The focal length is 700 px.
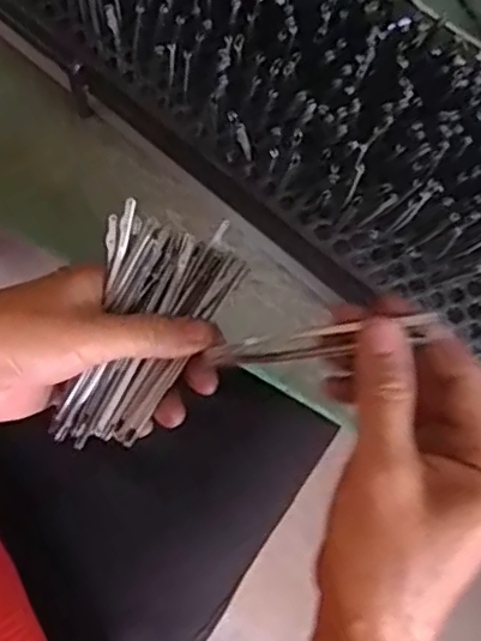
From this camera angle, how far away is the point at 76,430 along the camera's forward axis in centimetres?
34.1

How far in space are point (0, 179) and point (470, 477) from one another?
30.8cm

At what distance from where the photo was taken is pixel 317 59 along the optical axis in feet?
1.068

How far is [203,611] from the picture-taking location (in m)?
0.500

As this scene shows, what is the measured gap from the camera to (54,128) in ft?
1.391

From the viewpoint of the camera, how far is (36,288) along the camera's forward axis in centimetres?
32.1

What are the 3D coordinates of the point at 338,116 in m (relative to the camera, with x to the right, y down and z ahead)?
(0.045, -0.097, 0.325)

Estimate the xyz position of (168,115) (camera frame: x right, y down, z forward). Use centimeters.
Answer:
(-3.9, -11.0, 35.8)

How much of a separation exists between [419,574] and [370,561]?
17 millimetres

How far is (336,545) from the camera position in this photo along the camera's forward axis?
0.284 meters

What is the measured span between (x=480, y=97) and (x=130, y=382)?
216 millimetres

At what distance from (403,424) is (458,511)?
0.034m

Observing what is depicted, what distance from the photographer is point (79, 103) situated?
0.424 metres

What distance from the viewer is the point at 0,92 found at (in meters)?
0.425

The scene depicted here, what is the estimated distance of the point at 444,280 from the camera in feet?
1.198

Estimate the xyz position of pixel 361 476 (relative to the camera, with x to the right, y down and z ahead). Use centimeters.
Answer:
(4.3, 5.4, 27.8)
